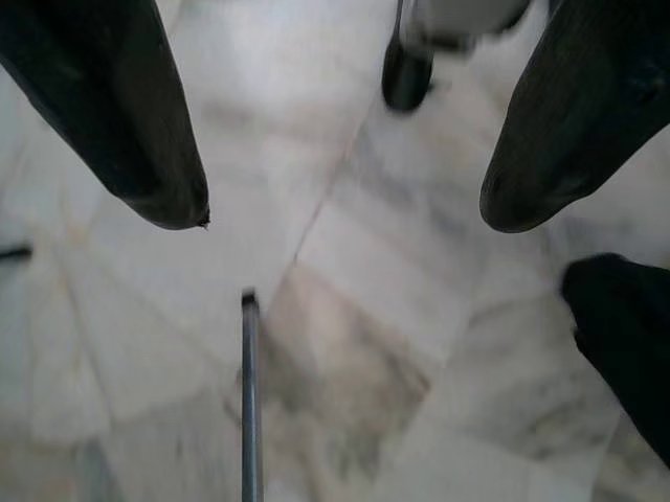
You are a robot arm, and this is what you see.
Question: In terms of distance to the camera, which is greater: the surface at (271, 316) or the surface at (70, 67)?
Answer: I'd go with the surface at (271, 316).

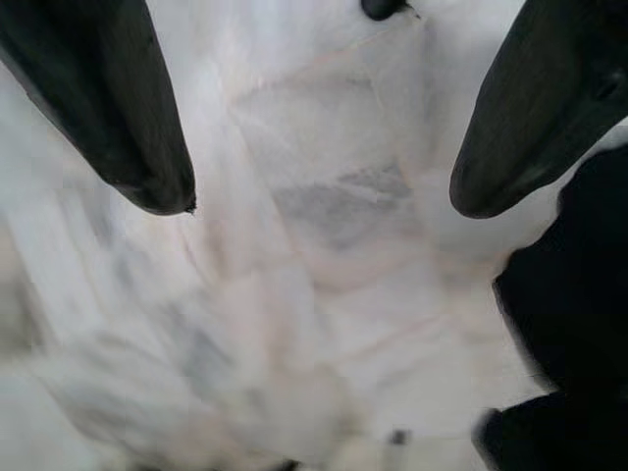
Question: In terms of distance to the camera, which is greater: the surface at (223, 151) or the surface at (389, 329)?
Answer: I'd go with the surface at (389, 329).

